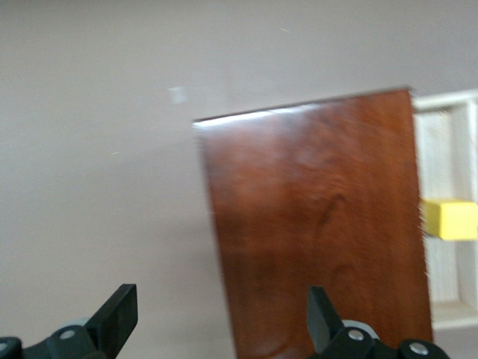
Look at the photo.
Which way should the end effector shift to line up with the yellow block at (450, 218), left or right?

Right

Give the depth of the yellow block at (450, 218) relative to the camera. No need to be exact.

15 inches

